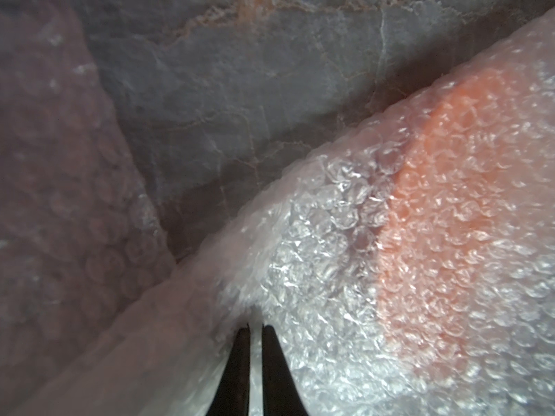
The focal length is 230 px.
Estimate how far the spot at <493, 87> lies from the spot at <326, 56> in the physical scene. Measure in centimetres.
approximately 6.6 centimetres
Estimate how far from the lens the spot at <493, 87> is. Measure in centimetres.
approximately 9.9 centimetres
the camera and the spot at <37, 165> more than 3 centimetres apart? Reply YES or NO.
YES
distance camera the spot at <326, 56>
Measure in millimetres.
approximately 96 millimetres
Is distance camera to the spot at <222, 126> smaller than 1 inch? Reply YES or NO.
NO
